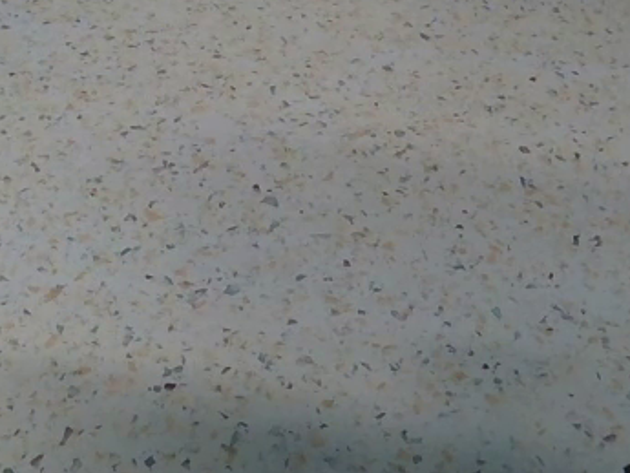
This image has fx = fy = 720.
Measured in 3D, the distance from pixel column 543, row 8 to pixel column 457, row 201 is 123 millimetres.
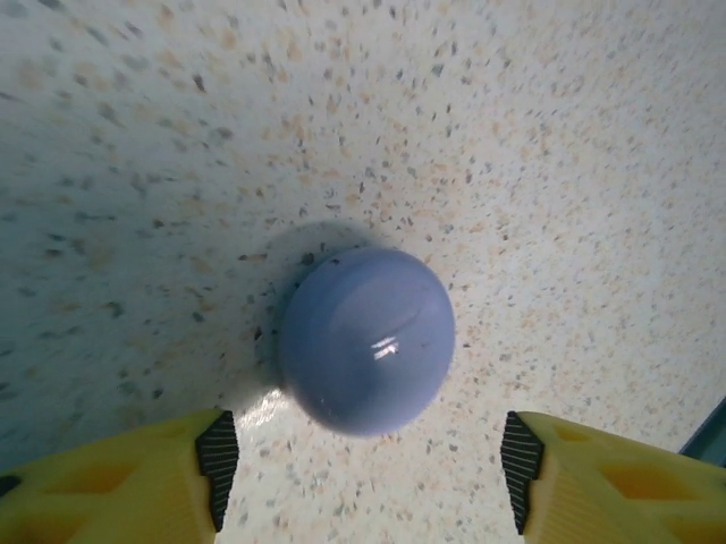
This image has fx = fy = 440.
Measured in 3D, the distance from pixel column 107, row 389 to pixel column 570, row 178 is 170 millimetres.
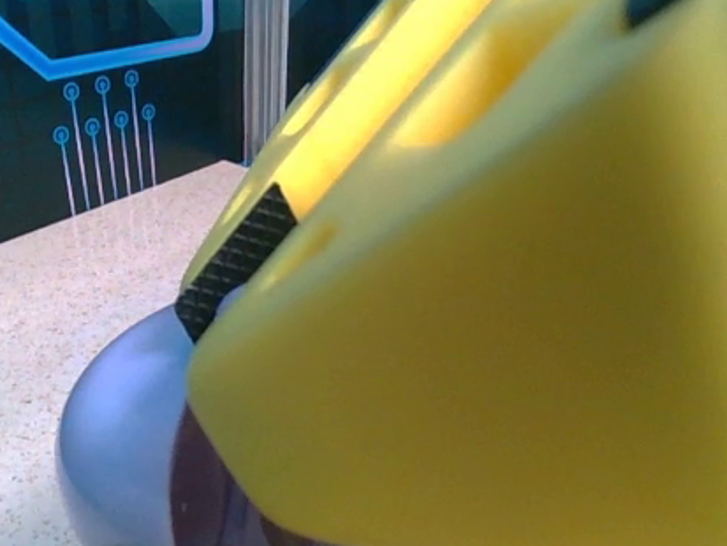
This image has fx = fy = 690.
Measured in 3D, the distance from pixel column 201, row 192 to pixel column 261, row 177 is 734 millimetres.
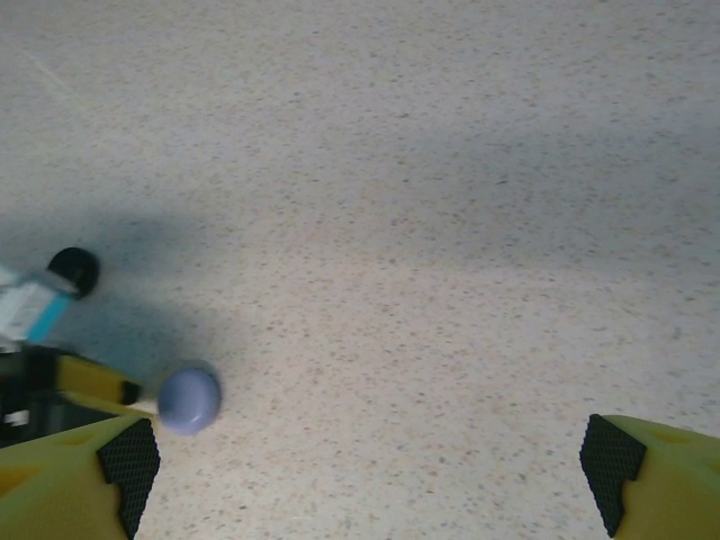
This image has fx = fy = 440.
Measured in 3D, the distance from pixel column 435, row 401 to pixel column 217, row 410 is 168 millimetres.
